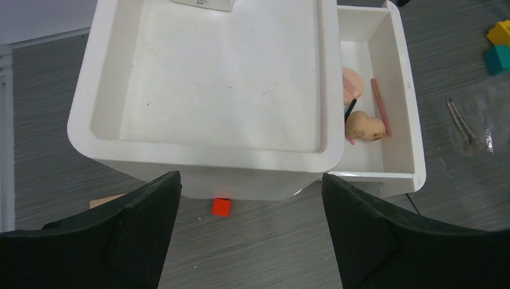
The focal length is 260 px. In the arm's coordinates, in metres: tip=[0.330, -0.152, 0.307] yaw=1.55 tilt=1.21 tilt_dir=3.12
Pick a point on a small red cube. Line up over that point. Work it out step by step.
Small red cube: at (222, 203)
Spot straight below the gripper: (250, 216)
Error right in the image ≈ -0.044 m
Error up in the image ≈ 0.017 m
Image right, in the arm's axes = (cos(yaw), sin(yaw)) = (cos(1.55), sin(1.55)) = (0.021, 1.000)
Image up, in the arm's axes = (-sin(yaw), cos(yaw)) = (-1.000, 0.021)
Move = error right × image right + error up × image up = -0.044 × (0.021, 1.000) + 0.017 × (-1.000, 0.021) = (-0.018, -0.044) m
Target = tip + move = (0.330, -0.152) + (-0.018, -0.044) = (0.312, -0.196) m
Distance to move = √((-0.018)² + (-0.044)²) = 0.048 m
Lined up already (within 0.02 m)? 0.048 ≥ 0.02, so no
